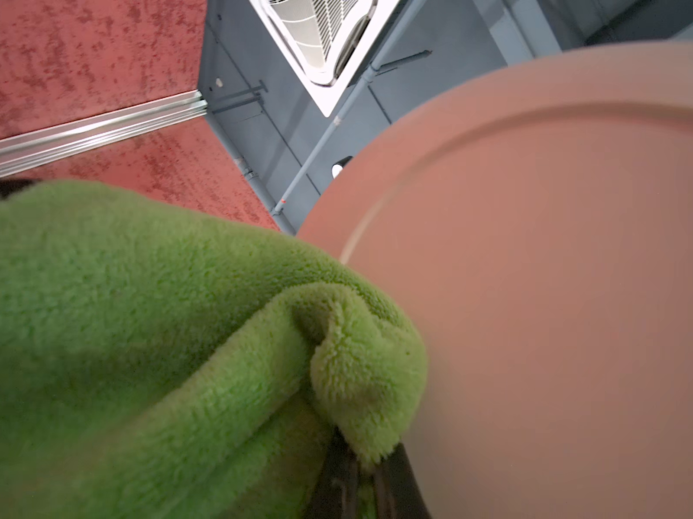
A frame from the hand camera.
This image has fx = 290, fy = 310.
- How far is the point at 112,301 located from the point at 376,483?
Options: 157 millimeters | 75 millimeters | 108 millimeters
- 75 millimeters
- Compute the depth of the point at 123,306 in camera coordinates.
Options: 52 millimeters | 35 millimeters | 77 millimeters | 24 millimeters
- 77 millimeters
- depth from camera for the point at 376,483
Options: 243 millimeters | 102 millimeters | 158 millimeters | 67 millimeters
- 67 millimeters
